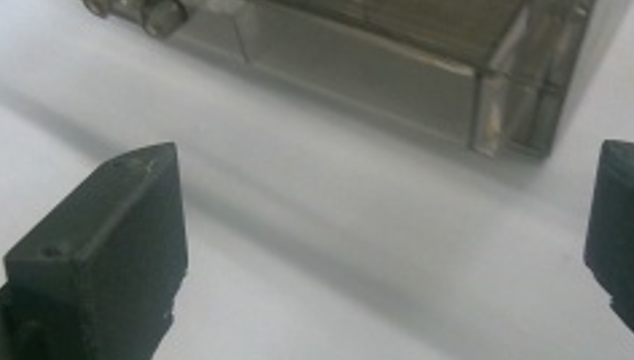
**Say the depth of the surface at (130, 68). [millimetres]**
293 millimetres

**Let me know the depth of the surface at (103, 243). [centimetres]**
7.4 centimetres

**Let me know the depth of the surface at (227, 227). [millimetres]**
229 millimetres

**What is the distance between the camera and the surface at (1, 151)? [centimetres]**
26.9 centimetres

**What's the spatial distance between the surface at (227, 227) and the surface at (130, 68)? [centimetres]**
11.2 centimetres

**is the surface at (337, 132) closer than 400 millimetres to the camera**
yes

